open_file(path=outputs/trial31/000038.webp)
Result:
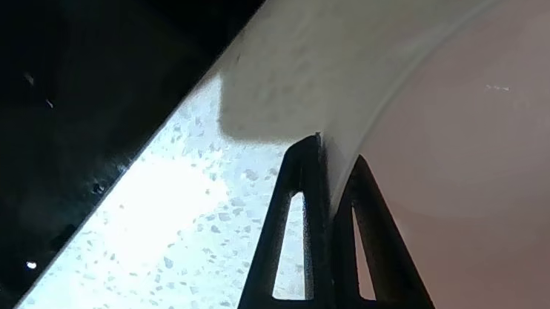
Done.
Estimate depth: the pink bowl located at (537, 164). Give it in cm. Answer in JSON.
{"answer_cm": 17.8}
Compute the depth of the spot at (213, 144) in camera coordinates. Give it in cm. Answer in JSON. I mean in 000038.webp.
{"answer_cm": 18.5}
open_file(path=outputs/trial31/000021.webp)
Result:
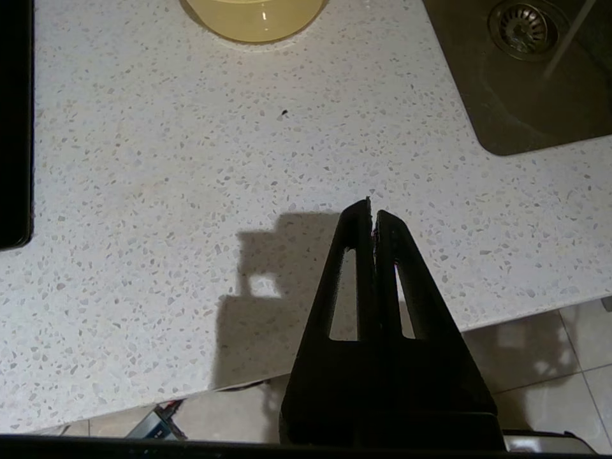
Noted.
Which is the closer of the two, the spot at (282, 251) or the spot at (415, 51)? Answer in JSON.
{"answer": "spot at (282, 251)"}
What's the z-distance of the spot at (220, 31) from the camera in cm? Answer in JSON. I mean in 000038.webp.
{"answer_cm": 17.3}
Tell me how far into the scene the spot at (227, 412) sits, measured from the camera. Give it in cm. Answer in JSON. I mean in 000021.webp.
{"answer_cm": 91.0}
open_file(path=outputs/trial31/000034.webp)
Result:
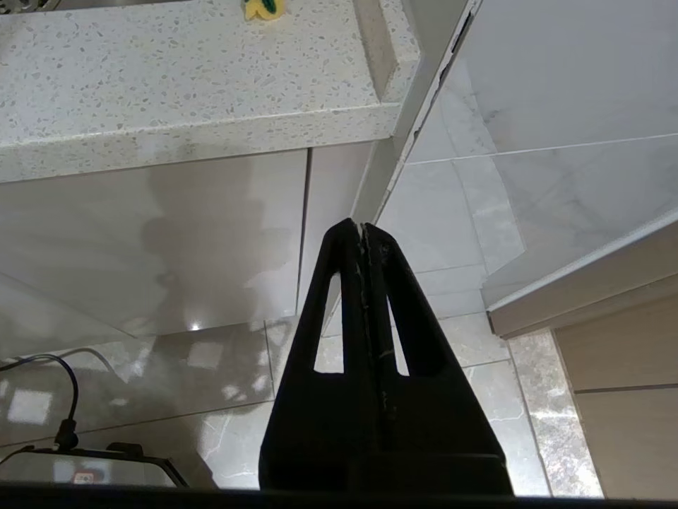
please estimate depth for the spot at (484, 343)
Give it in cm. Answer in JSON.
{"answer_cm": 99.7}
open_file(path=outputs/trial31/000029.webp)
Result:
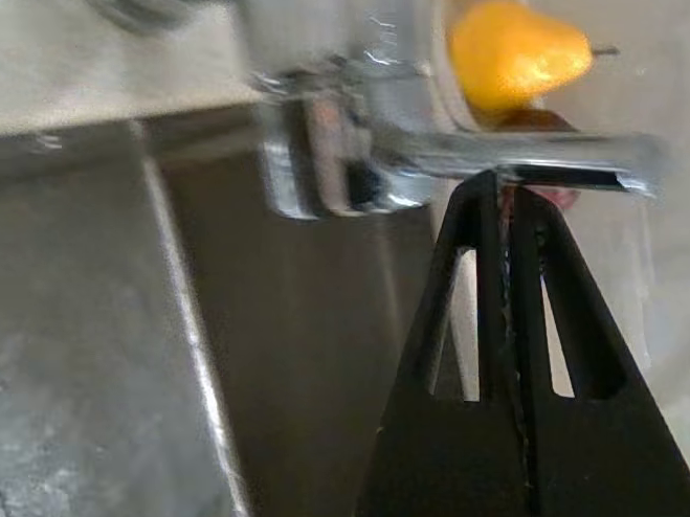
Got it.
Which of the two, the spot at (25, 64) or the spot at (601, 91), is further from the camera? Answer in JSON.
{"answer": "spot at (601, 91)"}
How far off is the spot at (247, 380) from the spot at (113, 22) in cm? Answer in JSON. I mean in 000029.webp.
{"answer_cm": 37.6}
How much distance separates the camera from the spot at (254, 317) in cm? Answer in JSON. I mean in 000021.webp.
{"answer_cm": 24.1}
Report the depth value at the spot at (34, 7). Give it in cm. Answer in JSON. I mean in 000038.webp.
{"answer_cm": 16.7}
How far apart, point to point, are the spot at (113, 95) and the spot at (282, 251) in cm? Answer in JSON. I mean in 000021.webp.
{"answer_cm": 16.5}
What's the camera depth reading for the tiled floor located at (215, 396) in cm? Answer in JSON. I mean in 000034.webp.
{"answer_cm": 93.6}
